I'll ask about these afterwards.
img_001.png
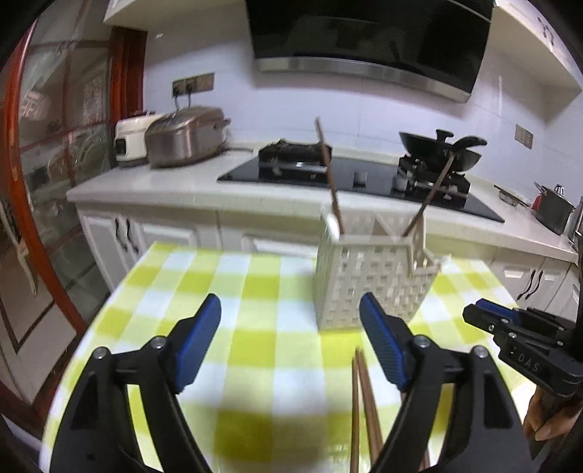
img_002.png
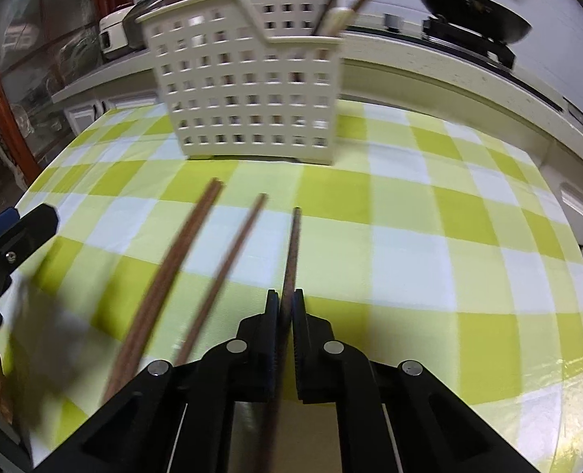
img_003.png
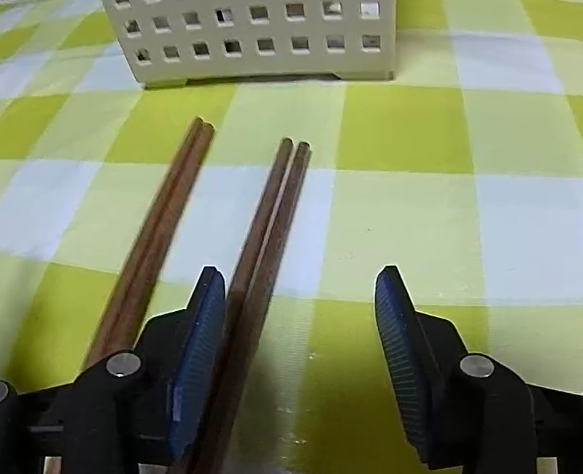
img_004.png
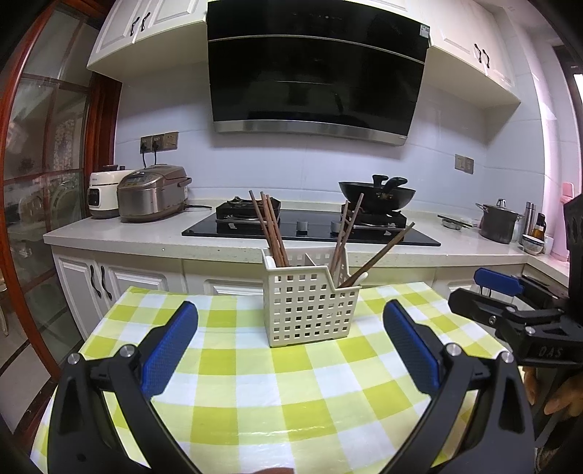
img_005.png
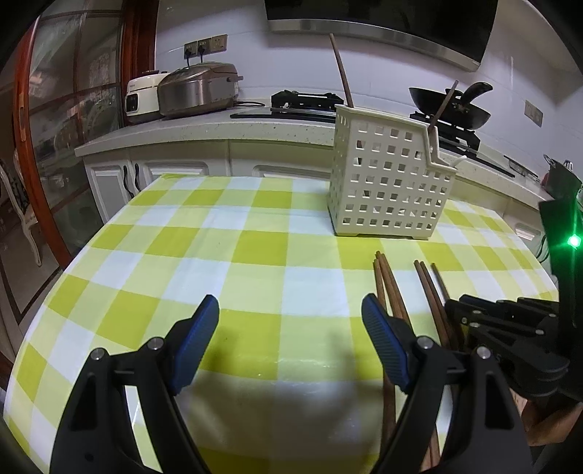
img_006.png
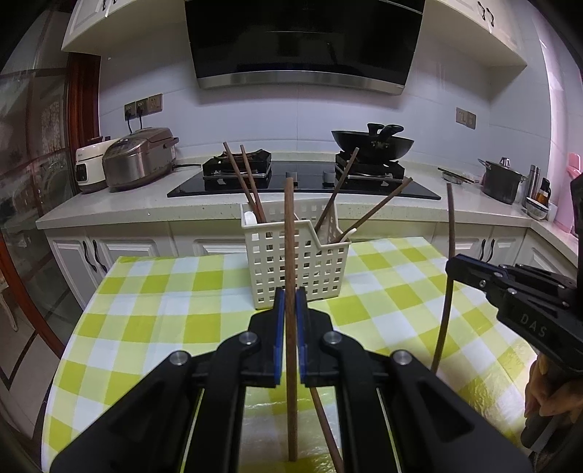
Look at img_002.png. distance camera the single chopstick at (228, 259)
0.151 m
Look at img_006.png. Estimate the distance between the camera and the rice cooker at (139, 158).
0.639 m
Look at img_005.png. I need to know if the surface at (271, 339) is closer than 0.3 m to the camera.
yes
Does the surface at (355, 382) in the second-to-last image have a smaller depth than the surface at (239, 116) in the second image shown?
yes
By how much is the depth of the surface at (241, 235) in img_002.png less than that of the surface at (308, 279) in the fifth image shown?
0.048 m
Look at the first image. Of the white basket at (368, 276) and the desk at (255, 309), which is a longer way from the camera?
the desk
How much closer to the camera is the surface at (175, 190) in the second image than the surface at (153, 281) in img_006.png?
0.188 m
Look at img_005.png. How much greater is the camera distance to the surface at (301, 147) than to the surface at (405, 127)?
0.261 m
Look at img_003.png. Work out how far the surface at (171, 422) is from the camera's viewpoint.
0.073 m
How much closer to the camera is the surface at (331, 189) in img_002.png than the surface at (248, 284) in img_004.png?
0.393 m
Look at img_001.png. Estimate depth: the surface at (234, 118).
0.913 m
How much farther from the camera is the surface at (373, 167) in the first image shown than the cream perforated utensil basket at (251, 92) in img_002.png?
0.574 m
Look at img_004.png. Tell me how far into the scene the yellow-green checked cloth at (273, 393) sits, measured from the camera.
0.249 m
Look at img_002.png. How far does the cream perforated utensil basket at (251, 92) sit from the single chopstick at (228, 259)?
0.121 m
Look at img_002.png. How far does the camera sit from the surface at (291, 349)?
0.117 m
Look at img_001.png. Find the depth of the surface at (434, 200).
0.471 m
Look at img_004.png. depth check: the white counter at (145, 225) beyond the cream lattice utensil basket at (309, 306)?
yes
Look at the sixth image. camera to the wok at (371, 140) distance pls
0.597 m
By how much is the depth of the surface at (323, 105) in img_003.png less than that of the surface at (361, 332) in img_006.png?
0.090 m
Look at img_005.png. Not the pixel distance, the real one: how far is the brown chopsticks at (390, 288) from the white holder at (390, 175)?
0.117 m
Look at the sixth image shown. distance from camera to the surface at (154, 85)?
0.774 m
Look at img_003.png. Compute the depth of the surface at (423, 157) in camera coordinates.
0.178 m
